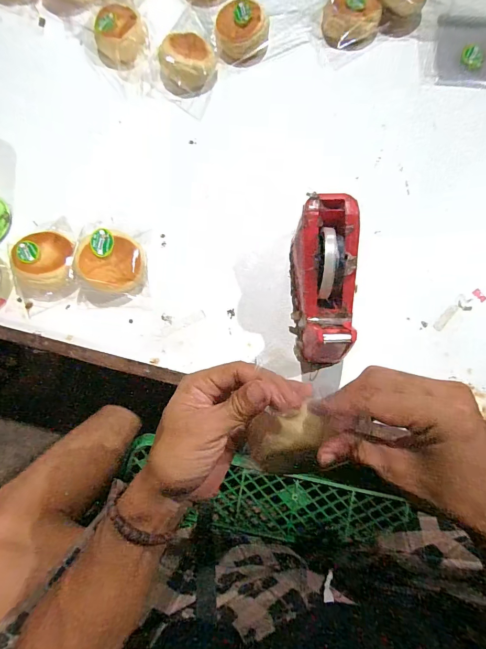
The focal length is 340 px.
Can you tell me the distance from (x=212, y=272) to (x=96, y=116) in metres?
0.330

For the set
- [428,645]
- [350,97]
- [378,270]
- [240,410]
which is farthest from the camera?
[350,97]

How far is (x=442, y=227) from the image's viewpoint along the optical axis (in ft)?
1.723

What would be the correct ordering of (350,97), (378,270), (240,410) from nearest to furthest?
(240,410) → (378,270) → (350,97)

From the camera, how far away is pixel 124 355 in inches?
19.42

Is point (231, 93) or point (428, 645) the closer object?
point (428, 645)

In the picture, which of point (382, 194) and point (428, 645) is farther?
point (382, 194)

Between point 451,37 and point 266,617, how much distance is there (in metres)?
0.902

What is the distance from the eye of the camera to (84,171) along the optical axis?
1.809 ft

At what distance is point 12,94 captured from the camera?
572 millimetres

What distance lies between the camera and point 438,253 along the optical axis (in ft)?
1.682

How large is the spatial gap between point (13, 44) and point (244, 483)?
2.762ft

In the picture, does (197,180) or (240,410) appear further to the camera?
(197,180)

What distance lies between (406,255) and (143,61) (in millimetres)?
520

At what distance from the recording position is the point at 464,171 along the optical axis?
0.534 metres

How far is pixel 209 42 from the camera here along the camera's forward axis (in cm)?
57.5

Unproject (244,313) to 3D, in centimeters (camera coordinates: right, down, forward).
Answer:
(0.3, -1.6, 50.5)

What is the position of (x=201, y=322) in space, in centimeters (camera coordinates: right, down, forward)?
(-6.1, -0.3, 50.4)

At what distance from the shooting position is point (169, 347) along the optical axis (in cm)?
49.7

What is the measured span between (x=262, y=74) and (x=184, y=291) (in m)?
0.395

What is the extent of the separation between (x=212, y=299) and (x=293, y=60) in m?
0.432

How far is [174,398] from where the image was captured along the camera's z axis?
0.263 metres

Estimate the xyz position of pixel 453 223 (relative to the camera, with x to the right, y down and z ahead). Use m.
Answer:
(0.321, -0.154, 0.524)
